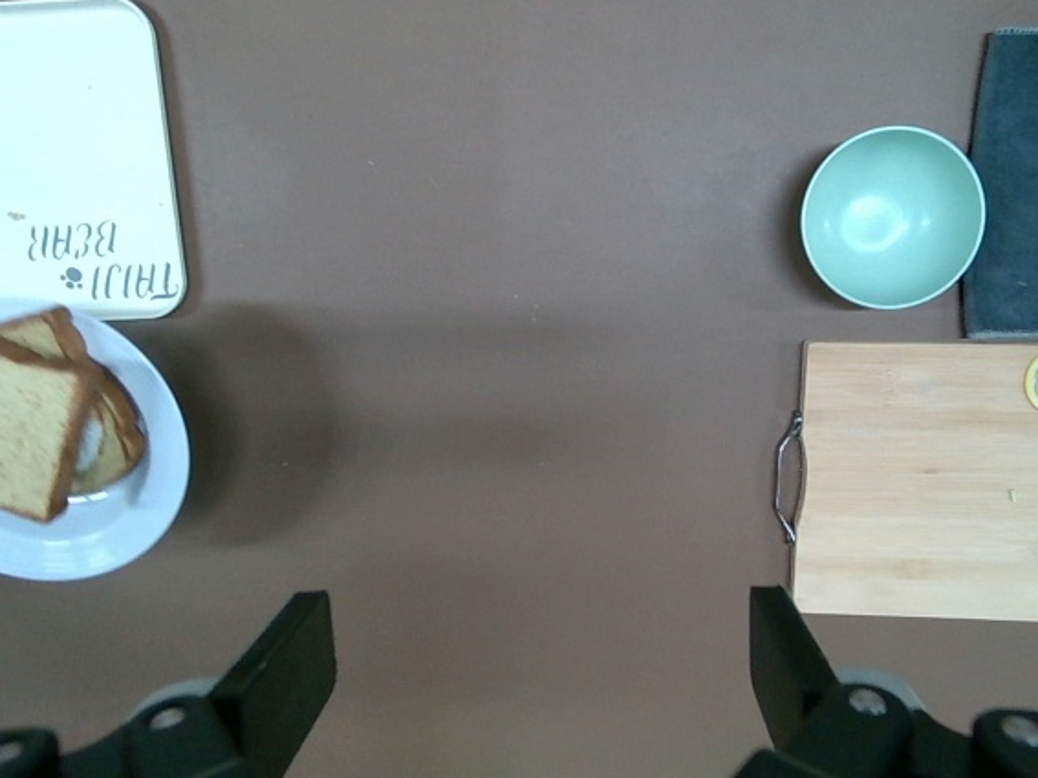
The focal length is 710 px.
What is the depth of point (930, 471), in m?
0.58
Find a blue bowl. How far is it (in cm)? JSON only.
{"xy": [892, 209], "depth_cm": 55.9}
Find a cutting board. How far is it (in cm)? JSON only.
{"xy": [949, 502], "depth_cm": 58.7}
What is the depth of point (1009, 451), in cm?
57.8
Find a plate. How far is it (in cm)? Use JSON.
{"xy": [112, 526], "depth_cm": 62.7}
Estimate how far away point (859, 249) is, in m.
0.56
